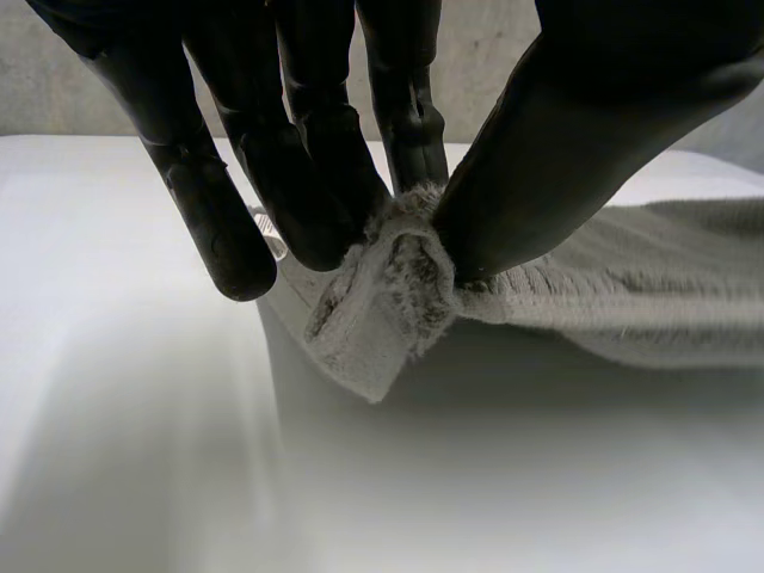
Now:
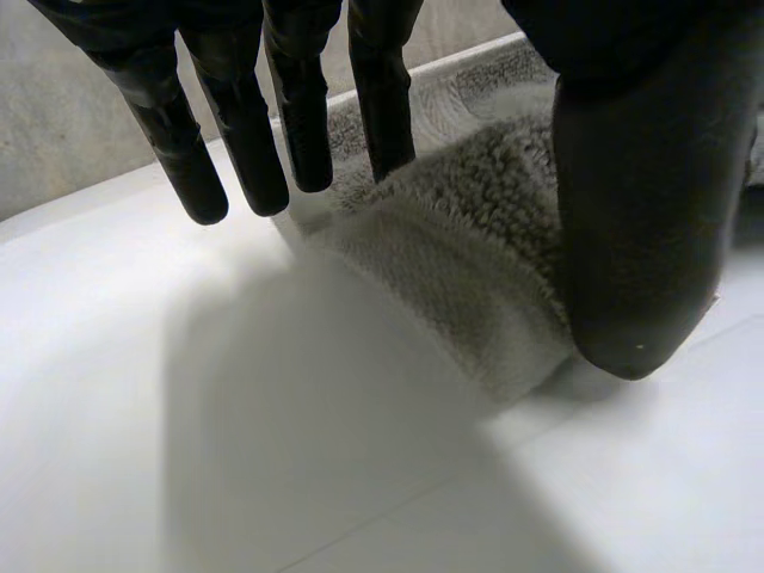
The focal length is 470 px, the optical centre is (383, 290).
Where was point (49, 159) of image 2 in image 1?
[58, 102]
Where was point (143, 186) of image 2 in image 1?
[135, 163]
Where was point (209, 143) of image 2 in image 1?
hidden
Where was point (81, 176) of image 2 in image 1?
[81, 124]
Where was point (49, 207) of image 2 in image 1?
[45, 142]
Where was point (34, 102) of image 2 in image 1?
[64, 56]
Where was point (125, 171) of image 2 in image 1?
[120, 134]
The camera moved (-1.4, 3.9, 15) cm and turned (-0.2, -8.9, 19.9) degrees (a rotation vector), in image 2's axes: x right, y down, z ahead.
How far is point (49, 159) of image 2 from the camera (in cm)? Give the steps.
Same point in image 1: (58, 102)
Lens distortion: small
Corrected for the turn = (58, 102) rotated by (0.2, 8.9, -19.9) degrees = (116, 217)
Shift in x = 116 - 49 = 67 px
Pixels from centre = 116 - 383 = -267 px
Depth = (focal length · move right - pixels from centre · move ahead) / shift = (470 · (-1.4) - (-267) · 15) / 67 = (-658 - (-4005)) / 67 = 3347 / 67 = 50.0 cm
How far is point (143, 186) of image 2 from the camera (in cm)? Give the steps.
Same point in image 1: (135, 163)
Lens distortion: small
Corrected for the turn = (135, 163) rotated by (0.2, 8.9, -19.9) degrees = (195, 244)
Shift in y = 244 - 186 = 58 px
Pixels from centre = 244 - 290 = -46 px
Depth = (focal length · move down - pixels from centre · move ahead) / shift = (470 · 3.9 - (-46) · 15) / 58 = (1833 - (-690)) / 58 = 2523 / 58 = 43.5 cm
